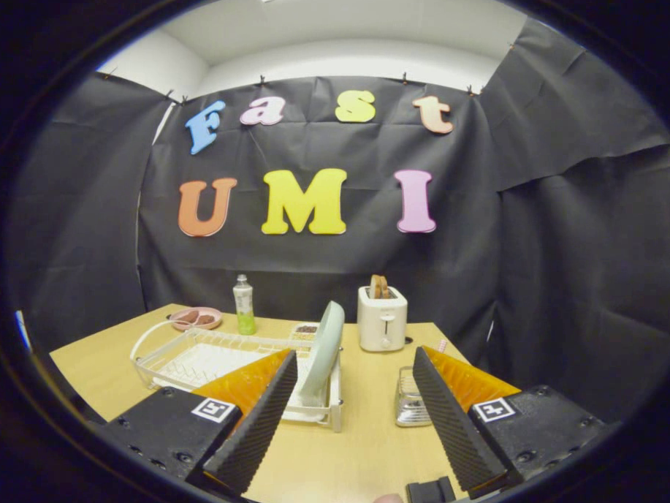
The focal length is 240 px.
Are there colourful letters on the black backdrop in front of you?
Yes, there are
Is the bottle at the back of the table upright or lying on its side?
Upright
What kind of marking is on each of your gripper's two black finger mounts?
A square black-and-white marker
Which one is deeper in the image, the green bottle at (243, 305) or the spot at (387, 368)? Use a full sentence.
Comparing the spot at (387, 368) with the green bottle at (243, 305), the object at greater depth is the green bottle at (243, 305).
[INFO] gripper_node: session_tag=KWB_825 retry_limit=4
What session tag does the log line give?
The session tag is KWB_825.
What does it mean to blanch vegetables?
Boil briefly, then chill in ice water
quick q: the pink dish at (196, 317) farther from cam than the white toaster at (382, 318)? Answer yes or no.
Yes
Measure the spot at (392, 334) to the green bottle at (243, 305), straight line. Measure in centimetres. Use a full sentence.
distance from the spot at (392, 334) to the green bottle at (243, 305) is roughly 45.0 centimetres
